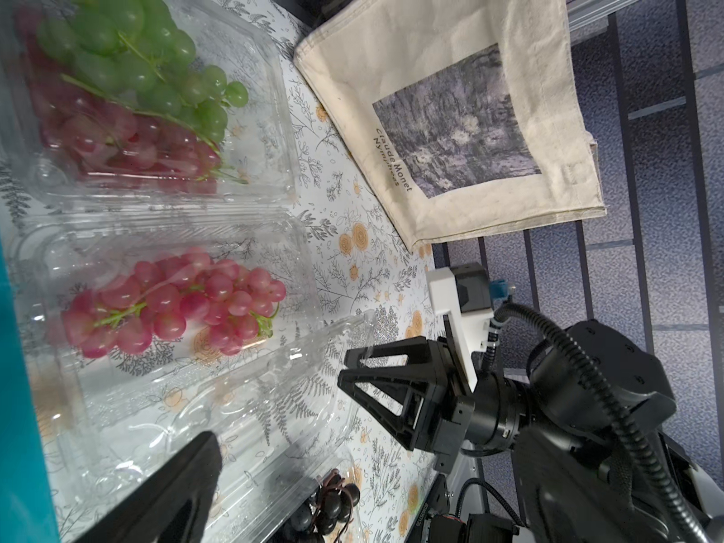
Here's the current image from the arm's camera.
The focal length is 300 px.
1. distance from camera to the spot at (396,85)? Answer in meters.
around 0.364 meters
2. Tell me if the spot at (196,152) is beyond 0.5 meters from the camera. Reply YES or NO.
NO
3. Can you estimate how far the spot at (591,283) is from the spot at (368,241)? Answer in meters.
around 0.457 meters
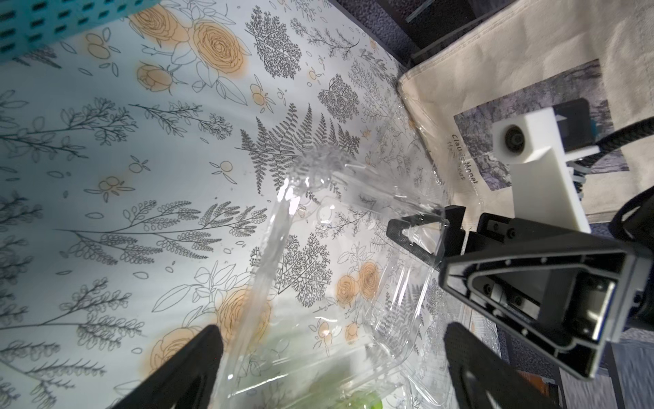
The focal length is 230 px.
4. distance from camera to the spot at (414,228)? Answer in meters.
around 0.223 meters
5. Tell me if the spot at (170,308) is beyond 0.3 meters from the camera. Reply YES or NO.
NO
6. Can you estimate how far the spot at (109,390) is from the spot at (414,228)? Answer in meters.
around 0.230 meters
